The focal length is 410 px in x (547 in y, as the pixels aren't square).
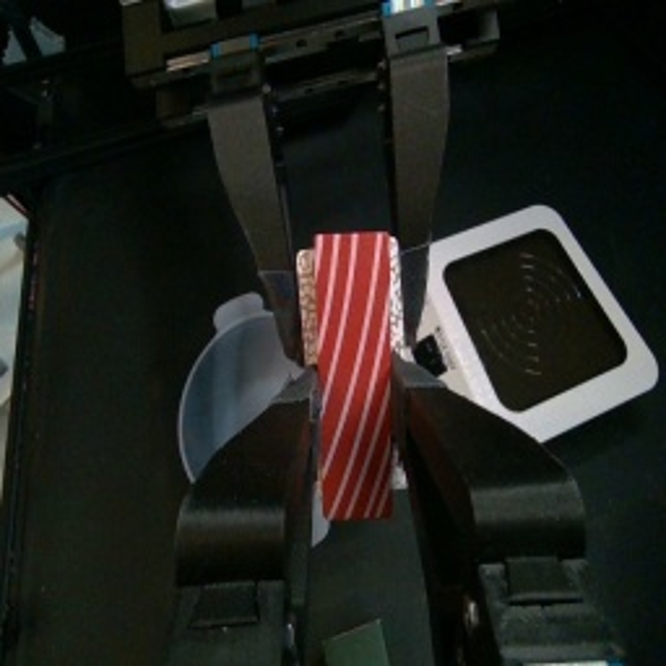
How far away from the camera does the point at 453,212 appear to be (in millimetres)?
475

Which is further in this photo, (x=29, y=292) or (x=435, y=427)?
(x=29, y=292)

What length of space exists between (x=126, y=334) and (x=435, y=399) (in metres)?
0.402

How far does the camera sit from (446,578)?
0.101 metres

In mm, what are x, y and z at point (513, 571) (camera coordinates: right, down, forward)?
(32, 31, 71)

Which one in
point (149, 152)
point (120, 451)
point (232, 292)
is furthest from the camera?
point (149, 152)

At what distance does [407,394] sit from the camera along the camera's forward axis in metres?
0.113

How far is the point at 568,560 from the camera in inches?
2.83

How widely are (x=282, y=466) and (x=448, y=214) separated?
432 millimetres

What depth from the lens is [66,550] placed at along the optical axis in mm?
332

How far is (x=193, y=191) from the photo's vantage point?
20.58 inches

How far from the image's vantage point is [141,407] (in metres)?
0.388

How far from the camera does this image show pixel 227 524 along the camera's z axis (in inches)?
2.85

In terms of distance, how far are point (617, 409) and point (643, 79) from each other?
42.4cm

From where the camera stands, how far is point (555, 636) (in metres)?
0.065

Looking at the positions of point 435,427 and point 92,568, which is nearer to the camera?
point 435,427

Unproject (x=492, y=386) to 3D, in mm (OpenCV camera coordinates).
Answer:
(130, 32, 330)

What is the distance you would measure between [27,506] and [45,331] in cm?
14.9

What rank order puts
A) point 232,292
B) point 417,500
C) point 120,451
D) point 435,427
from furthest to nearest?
point 232,292
point 120,451
point 417,500
point 435,427

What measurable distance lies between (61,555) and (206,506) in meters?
0.342

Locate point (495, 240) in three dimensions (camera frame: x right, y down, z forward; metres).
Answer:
(0.159, -0.069, 0.398)

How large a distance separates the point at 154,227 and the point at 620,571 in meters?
0.526
